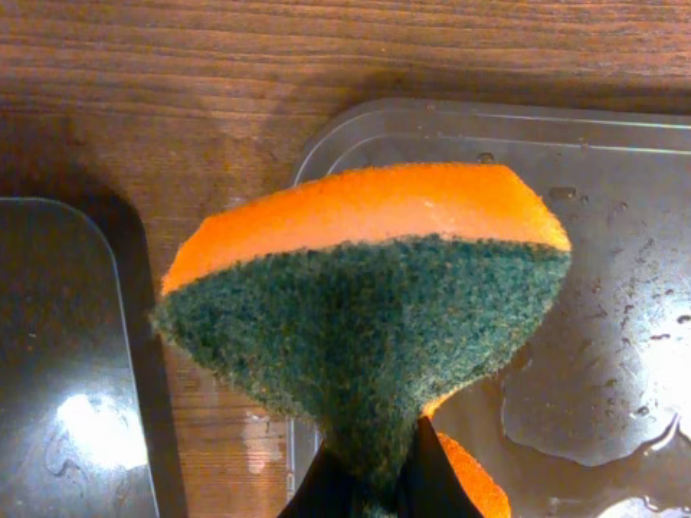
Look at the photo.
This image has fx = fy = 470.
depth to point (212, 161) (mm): 214
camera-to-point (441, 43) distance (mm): 193
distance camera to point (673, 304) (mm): 220
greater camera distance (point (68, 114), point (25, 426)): point (25, 426)
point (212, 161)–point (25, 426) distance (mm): 178
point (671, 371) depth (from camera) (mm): 232
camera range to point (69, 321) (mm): 240
